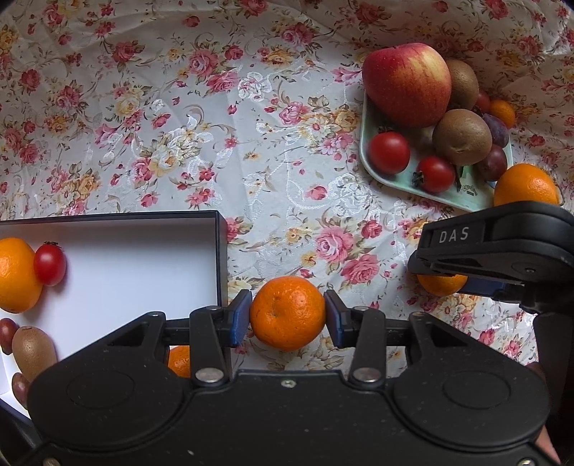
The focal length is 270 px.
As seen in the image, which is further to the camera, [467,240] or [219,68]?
[219,68]

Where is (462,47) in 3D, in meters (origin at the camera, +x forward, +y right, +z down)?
(0.171, 0.168, -0.182)

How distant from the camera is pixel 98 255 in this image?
18.2 cm

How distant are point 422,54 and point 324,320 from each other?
195 millimetres

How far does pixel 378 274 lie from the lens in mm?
199

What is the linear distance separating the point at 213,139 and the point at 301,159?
75 millimetres

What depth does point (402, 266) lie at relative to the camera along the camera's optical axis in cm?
20.2

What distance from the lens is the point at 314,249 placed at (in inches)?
7.82

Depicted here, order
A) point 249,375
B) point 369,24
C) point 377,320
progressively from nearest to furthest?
point 249,375, point 377,320, point 369,24

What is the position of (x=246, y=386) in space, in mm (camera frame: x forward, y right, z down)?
(56, -10, 37)

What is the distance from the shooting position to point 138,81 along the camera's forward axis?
196 millimetres

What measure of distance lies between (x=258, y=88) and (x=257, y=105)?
2.0 cm

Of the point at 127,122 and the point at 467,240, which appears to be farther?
the point at 127,122

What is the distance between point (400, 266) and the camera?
0.201m

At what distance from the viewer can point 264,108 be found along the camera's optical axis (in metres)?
0.212

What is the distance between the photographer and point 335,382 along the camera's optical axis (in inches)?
2.28

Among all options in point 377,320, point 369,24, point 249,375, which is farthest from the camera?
point 369,24

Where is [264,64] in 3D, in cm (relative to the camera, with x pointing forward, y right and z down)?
(21.6, -2.4, -15.9)

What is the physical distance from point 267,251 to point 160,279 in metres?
0.085

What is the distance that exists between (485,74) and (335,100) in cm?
17.9

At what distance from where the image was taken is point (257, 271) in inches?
7.62

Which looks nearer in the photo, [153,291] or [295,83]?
[153,291]

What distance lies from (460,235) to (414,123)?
4.97 inches
